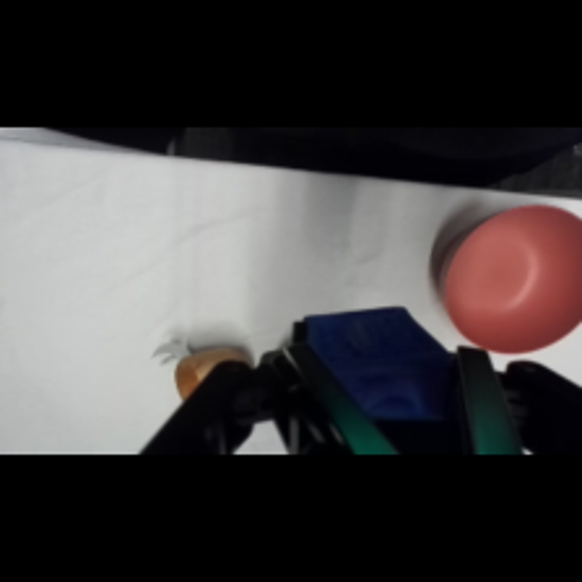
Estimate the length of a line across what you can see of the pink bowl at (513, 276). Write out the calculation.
Physical size: about 17.2 cm
Edges: (509, 209), (509, 352)
Apparent size = 352 - 209 = 143 px
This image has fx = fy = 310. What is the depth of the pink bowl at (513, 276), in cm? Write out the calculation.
Depth = focal length * physical size / apparent size = 310 * 17.2 / 143 = 37.3 cm
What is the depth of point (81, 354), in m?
0.47
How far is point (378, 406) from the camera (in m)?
0.11
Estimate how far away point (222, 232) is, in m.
0.42
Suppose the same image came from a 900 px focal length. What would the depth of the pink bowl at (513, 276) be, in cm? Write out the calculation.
Depth = focal length * physical size / apparent size = 900 * 17.2 / 143 = 108.3 cm
